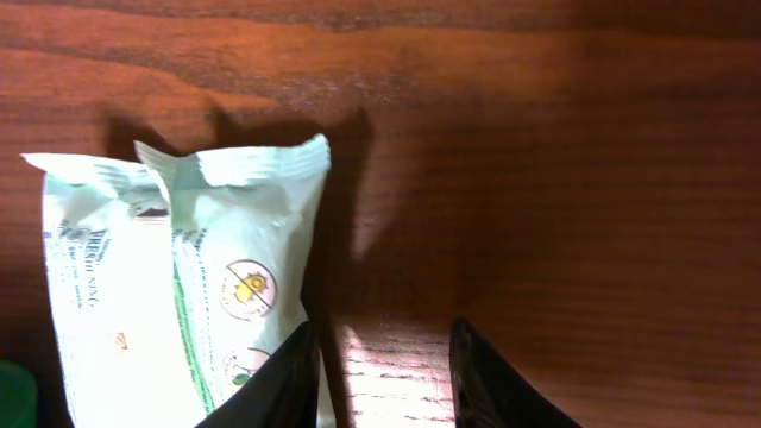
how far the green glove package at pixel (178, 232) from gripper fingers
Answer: 0.054 m
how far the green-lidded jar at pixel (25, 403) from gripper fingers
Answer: 0.111 m
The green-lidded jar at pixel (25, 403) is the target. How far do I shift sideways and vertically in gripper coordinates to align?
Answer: 0.107 m to the left / 0.030 m down
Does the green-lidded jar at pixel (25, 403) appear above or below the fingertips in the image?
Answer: below
